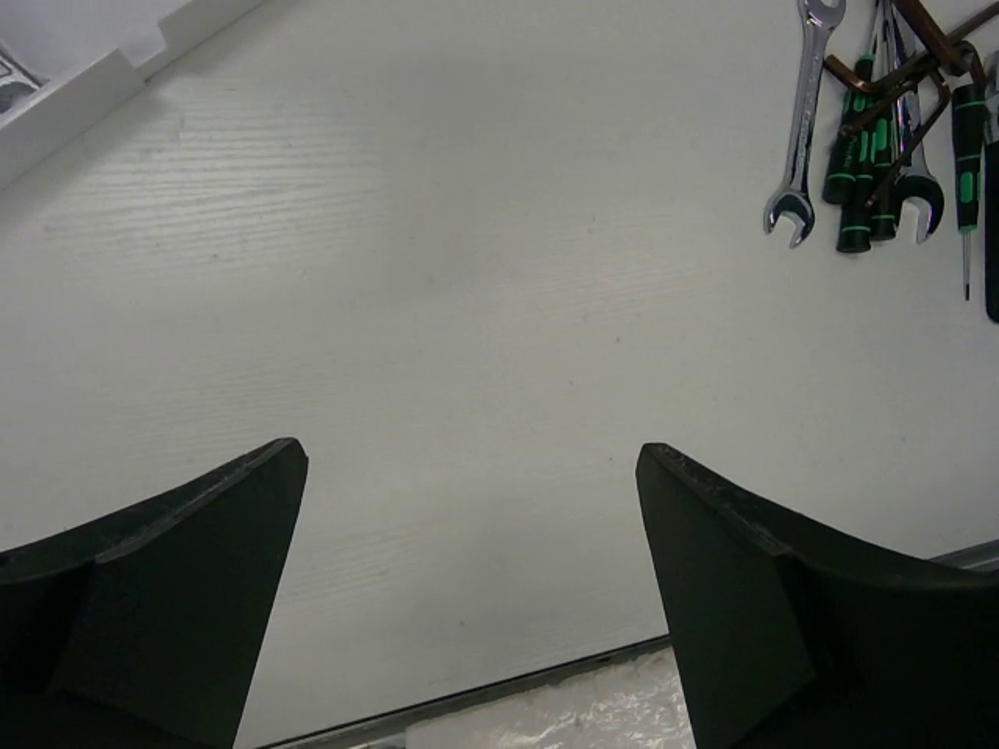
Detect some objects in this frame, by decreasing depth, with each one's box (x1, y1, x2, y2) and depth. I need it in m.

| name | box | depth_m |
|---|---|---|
| green black screwdriver | [952, 73, 987, 300] | 0.409 |
| silver wrench | [885, 5, 946, 245] | 0.408 |
| green black screwdriver | [871, 0, 901, 242] | 0.394 |
| silver wrench | [765, 0, 846, 248] | 0.390 |
| green black screwdriver | [826, 0, 880, 254] | 0.390 |
| green black screwdriver | [823, 0, 882, 206] | 0.385 |
| white box | [0, 0, 262, 189] | 0.257 |

